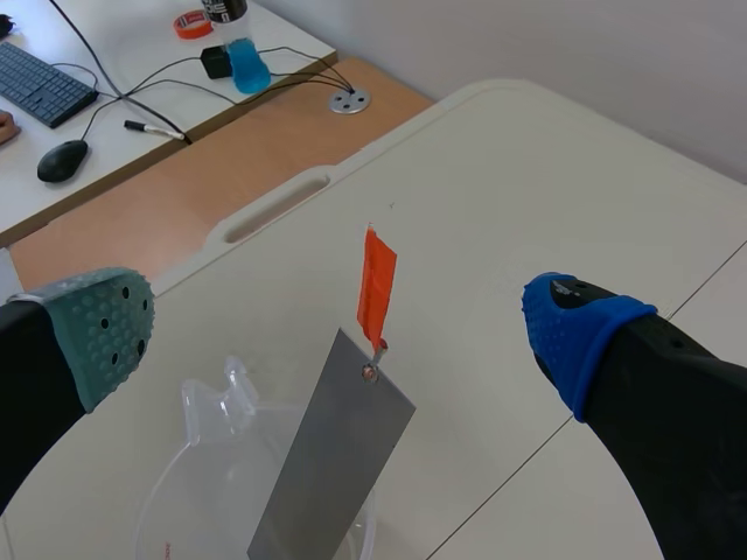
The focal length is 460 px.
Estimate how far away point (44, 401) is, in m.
0.081
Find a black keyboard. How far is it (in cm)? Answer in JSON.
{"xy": [32, 84], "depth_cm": 93.6}
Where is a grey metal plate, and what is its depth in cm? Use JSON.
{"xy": [354, 422], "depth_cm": 16.6}
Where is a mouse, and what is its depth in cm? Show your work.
Location: (61, 162)
Endpoints: (37, 175), (88, 150)
Span in the image = √((88 - 37)² + (175 - 150)²) = 57 px
Actual span ≈ 9.1 cm
Depth = focal length · actual span / span in the image = 460 · 9.1 / 57 = 73.4 cm
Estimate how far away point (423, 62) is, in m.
0.760
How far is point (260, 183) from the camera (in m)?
0.723
